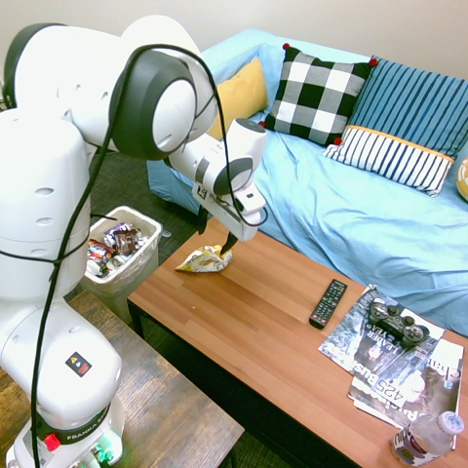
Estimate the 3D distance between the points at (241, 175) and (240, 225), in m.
0.16
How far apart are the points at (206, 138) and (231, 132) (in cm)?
5.3
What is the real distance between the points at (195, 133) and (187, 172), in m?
0.23
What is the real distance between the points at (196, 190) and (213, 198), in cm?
6.1
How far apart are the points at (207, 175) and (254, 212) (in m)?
0.18
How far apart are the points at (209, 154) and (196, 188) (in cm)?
23.2
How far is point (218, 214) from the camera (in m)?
0.92
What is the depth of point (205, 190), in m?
0.94
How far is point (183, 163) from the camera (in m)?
0.76
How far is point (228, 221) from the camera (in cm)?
90.4
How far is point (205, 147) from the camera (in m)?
0.74
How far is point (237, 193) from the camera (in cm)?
83.5
